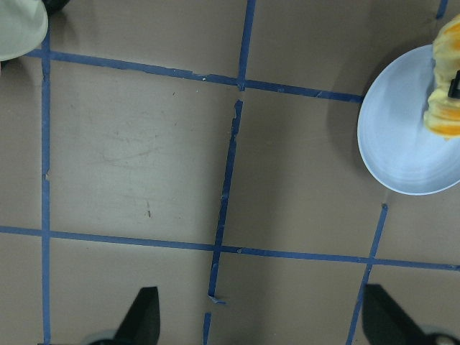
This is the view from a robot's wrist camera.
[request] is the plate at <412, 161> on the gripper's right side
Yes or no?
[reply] yes
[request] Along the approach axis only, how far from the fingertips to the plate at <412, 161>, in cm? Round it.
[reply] ~32 centimeters
